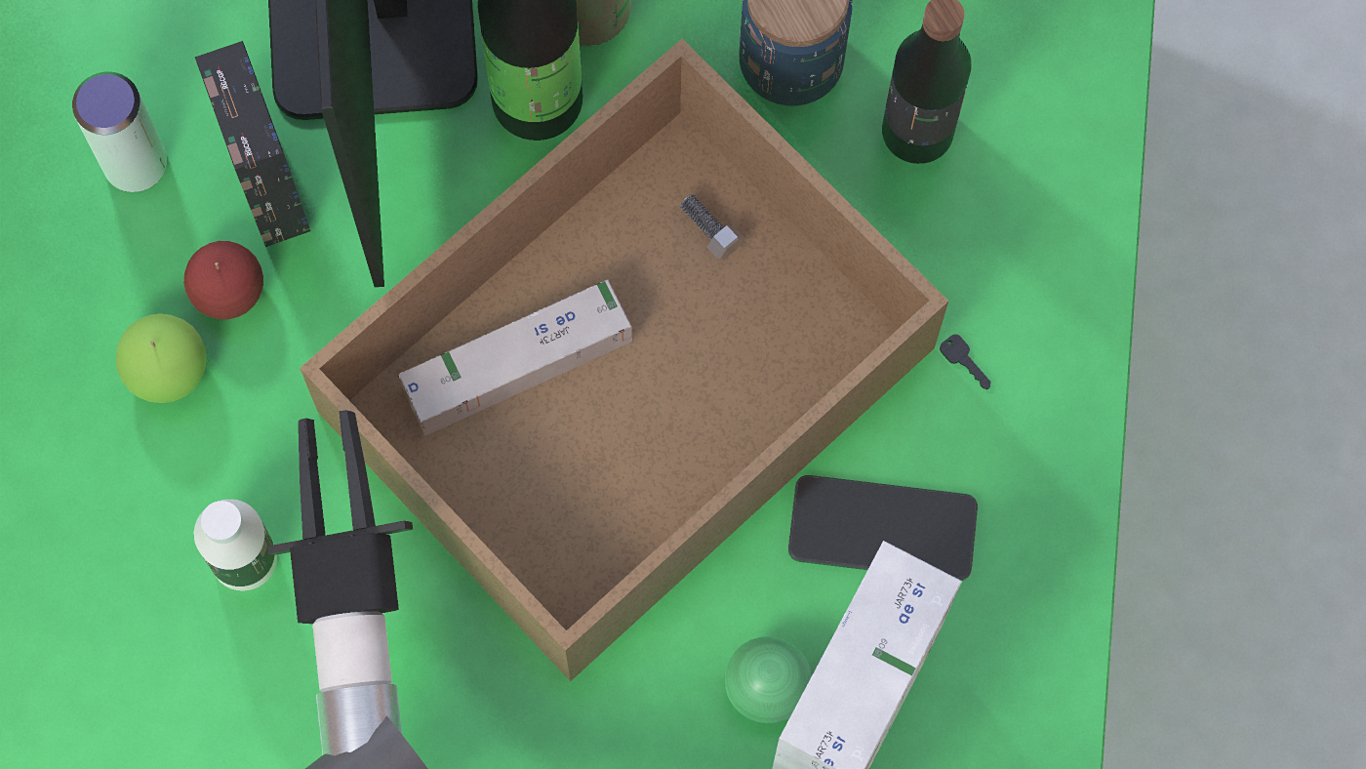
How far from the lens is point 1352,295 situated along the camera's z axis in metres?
2.996

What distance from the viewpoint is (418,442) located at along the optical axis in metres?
2.260

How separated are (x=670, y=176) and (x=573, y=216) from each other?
8.7 cm

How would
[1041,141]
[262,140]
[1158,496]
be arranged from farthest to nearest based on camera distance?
[1158,496] > [1041,141] > [262,140]

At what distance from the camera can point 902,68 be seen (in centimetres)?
220.2

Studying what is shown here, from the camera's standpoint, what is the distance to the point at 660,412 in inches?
89.33

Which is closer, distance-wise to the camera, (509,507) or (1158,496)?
(509,507)

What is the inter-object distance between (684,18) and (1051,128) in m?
0.320

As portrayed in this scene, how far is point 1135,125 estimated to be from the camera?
234.8 cm

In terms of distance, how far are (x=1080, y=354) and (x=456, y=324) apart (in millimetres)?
506

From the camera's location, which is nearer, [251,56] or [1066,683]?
[1066,683]

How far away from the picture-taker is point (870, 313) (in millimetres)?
2295

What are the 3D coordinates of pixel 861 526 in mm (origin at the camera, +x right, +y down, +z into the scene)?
(141, 112, 2237)

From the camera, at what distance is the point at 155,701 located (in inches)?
86.64

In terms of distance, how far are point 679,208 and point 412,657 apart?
42.8 centimetres

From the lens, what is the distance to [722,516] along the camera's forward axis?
215.5 centimetres

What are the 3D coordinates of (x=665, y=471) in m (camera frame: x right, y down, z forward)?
(-0.014, 0.070, 2.255)

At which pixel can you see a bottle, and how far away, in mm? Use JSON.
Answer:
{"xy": [235, 545], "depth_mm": 2132}
